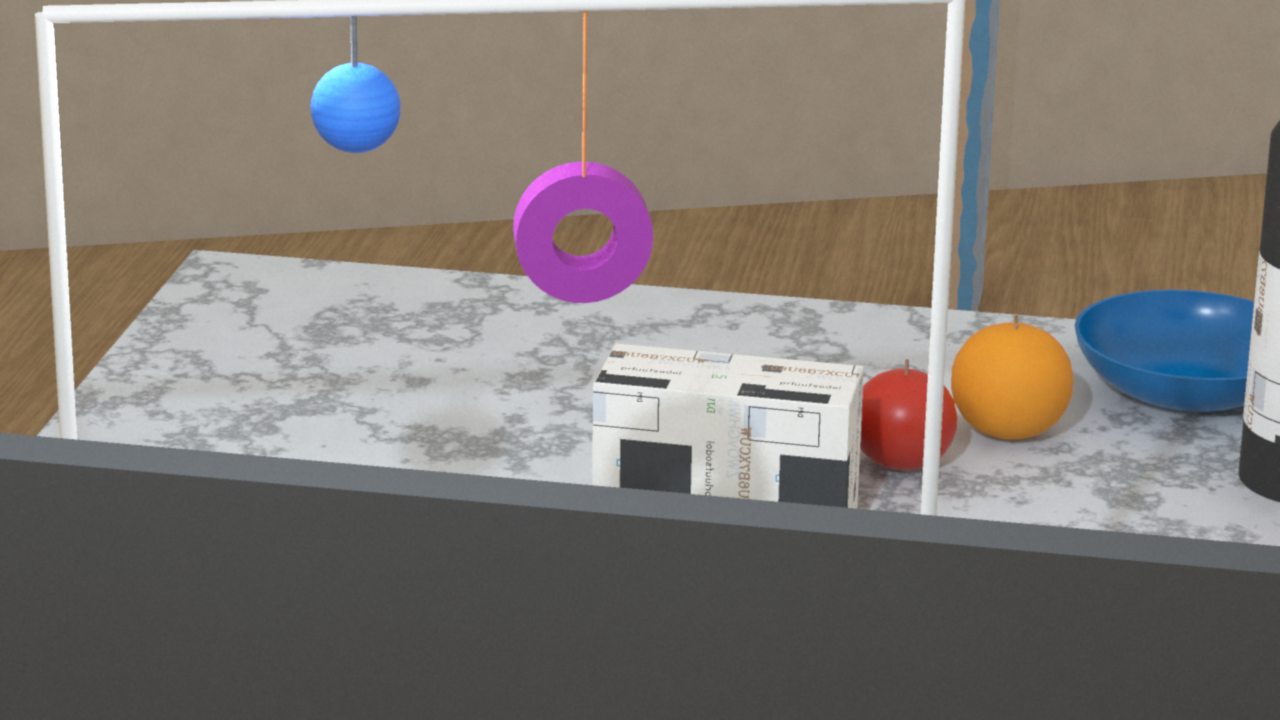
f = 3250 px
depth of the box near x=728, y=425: 1.98 metres
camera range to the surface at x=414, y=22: 4.93 metres
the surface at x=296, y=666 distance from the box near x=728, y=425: 0.90 metres
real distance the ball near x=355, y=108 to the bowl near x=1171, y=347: 0.92 metres
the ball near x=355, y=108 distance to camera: 1.53 metres
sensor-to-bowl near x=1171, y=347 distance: 2.29 metres
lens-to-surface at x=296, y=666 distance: 1.10 metres
